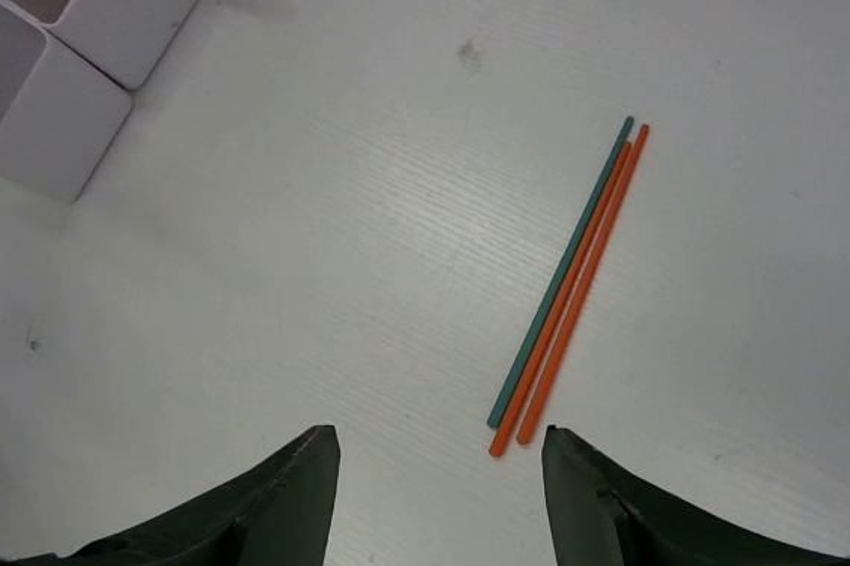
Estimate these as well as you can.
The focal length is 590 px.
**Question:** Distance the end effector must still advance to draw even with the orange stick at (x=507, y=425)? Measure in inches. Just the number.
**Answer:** 3.9

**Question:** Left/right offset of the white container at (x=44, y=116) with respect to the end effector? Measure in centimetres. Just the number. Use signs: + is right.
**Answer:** -24.9

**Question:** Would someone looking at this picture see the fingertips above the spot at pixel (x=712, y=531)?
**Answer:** Yes.

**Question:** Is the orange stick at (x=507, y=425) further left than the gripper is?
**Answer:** No.

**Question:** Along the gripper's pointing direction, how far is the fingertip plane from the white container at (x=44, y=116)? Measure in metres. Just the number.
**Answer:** 0.272

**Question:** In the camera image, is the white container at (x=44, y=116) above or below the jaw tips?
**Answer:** Above.

